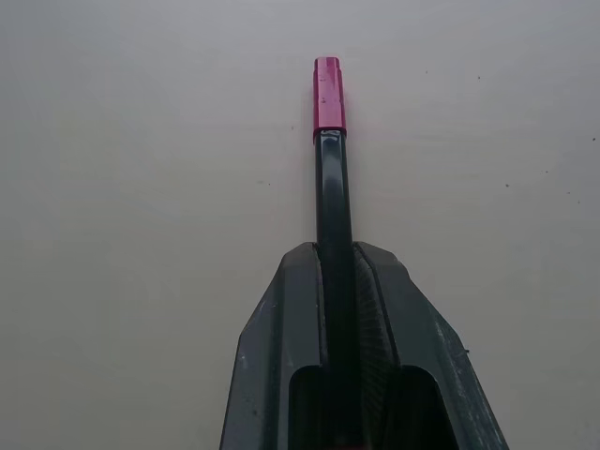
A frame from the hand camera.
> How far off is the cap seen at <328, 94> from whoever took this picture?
Close to 11.7 cm.
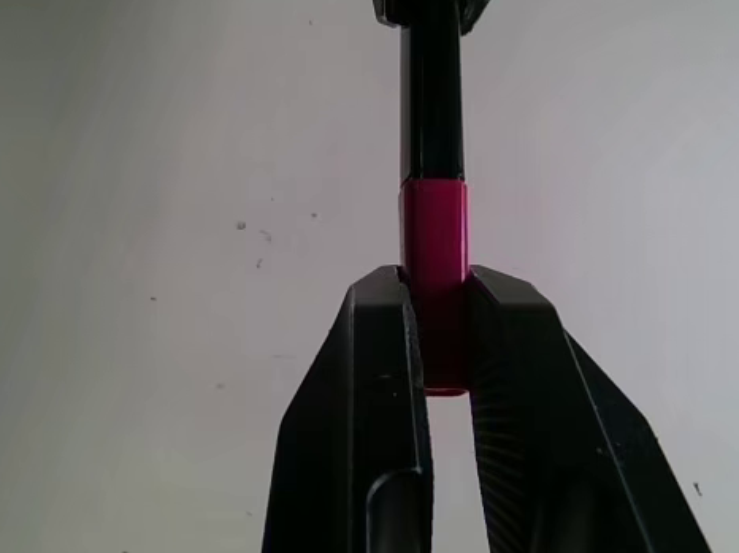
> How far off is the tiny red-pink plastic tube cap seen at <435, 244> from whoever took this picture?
Close to 9.5 cm.
